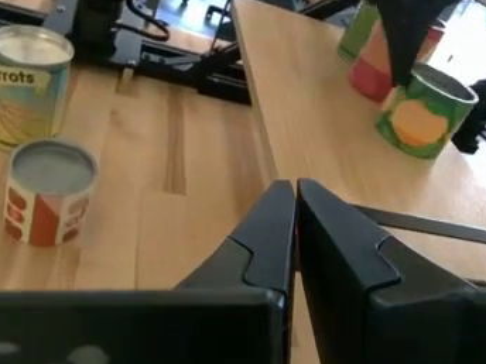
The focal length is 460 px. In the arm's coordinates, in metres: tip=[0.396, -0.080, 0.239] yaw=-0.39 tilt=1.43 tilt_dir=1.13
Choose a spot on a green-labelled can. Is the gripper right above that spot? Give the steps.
Green-labelled can: at (418, 116)
Where the gripper would land: below the picture
Error right in the picture ~ 0.151 m
Error up in the picture ~ 0.237 m
Picture right, in the arm's axes = (cos(yaw), sin(yaw)) = (cos(-0.39), sin(-0.39)) = (0.925, -0.380)
Picture up, in the arm's axes = (-sin(yaw), cos(yaw)) = (0.380, 0.925)
Move = error right * picture right + error up * picture up = 0.151 * (0.925, -0.380) + 0.237 * (0.380, 0.925) = (0.230, 0.162) m
New position = tip + move = (0.396, -0.080) + (0.230, 0.162) = (0.626, 0.082) m
Distance to move = sqrt(0.230**2 + 0.162**2) = 0.281 m
Lined up (within 0.02 m)? 0.281 >= 0.02, so no
